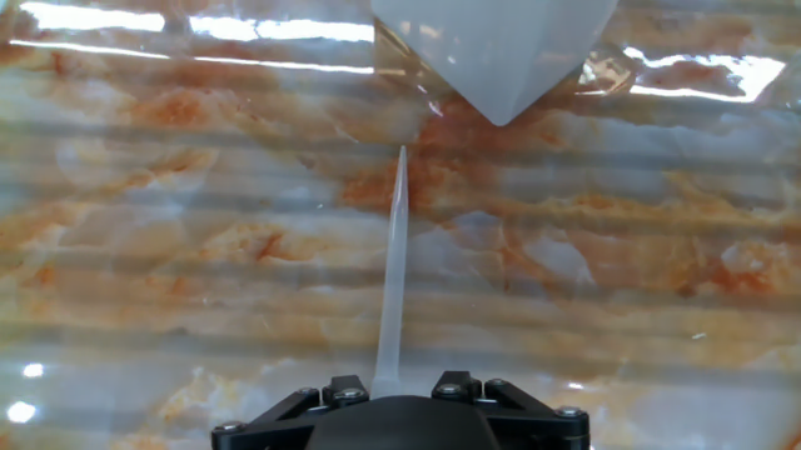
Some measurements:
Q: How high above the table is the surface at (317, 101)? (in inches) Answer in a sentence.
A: Its height is 0.0 in.
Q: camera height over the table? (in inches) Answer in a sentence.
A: The camera is at 11.5 in.
